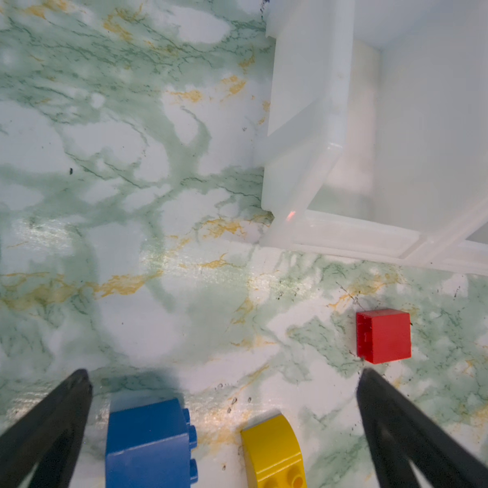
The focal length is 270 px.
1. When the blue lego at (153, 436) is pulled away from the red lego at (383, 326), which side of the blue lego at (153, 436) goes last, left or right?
right
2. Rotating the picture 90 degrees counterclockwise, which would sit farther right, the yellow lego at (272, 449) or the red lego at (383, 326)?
the yellow lego
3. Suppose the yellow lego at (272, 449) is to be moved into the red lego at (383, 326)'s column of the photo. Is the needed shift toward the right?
yes
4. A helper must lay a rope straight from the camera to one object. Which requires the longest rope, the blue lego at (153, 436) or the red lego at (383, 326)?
the red lego
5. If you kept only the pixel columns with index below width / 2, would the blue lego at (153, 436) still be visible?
yes
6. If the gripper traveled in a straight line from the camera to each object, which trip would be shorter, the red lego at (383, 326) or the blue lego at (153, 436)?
the blue lego
